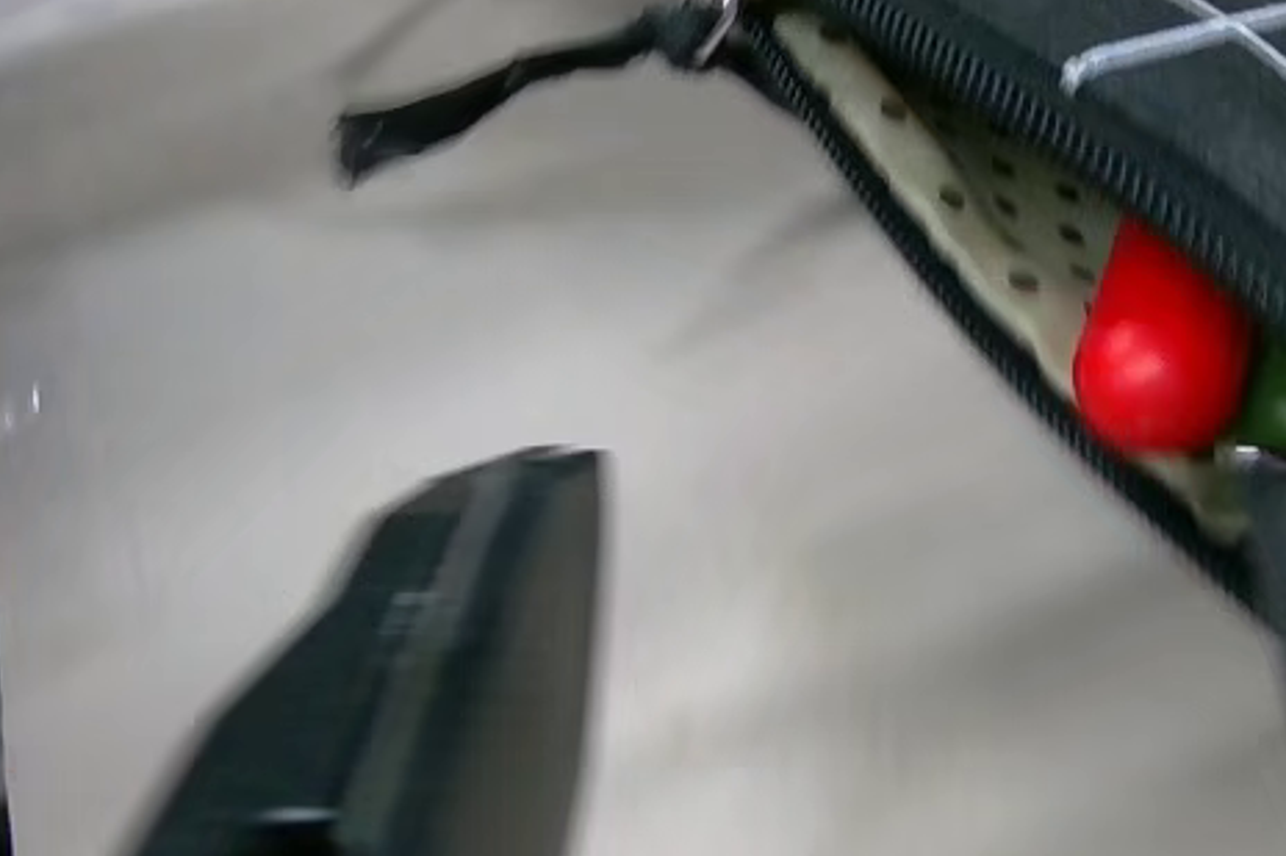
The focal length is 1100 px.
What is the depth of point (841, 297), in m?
0.189
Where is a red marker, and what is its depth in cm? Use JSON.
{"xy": [1162, 353], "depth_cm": 10.9}
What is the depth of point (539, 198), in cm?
21.7
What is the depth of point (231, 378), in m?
0.218
